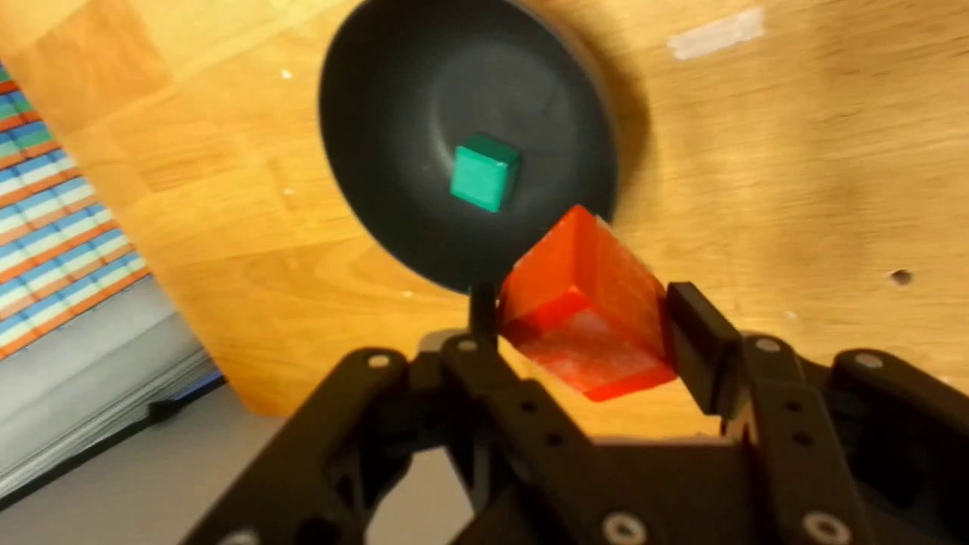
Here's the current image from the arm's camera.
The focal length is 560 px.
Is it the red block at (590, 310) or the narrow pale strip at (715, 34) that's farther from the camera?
In terms of distance to the camera, between the red block at (590, 310) and the narrow pale strip at (715, 34) the larger belongs to the narrow pale strip.
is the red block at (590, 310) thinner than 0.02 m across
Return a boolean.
False
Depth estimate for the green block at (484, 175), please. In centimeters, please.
Relative to the camera, the green block at (484, 175) sits at a depth of 33 cm.
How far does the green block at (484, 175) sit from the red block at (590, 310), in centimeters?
The direct distance between the red block at (590, 310) and the green block at (484, 175) works out to 21 cm.
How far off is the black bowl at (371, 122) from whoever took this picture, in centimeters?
The black bowl at (371, 122) is at a depth of 35 cm.
